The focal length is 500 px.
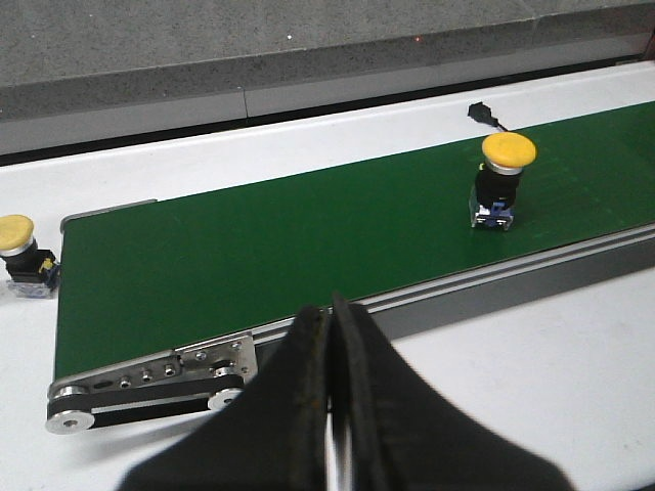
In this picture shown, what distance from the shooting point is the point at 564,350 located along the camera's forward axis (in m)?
0.412

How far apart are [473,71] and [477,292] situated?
372 millimetres

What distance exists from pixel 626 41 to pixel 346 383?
0.786 m

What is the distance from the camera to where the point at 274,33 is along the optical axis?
0.596m

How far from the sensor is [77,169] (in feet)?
1.870

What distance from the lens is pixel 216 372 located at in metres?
0.352

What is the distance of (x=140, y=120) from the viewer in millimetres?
589

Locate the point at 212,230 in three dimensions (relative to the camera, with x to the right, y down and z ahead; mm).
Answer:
(-95, 6, 413)

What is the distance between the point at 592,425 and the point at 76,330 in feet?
1.225

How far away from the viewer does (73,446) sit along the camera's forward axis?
36.1 cm

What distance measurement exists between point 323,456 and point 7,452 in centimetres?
38.5

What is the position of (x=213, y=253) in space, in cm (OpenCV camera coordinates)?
(-9.1, 2.4, 39.6)

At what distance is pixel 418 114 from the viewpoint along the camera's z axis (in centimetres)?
64.5

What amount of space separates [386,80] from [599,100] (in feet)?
0.935

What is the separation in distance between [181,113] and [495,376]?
1.453 ft

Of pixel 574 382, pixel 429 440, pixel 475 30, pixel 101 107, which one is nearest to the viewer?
pixel 429 440

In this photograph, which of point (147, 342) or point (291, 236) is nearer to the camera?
point (147, 342)

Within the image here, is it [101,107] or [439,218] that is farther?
[101,107]

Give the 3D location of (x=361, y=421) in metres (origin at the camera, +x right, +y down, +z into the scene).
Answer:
(0.005, 0.029, 0.072)

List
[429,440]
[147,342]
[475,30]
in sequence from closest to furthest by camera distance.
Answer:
1. [429,440]
2. [147,342]
3. [475,30]

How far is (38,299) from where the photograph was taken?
17.65 inches

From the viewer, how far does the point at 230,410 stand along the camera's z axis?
7.3 centimetres
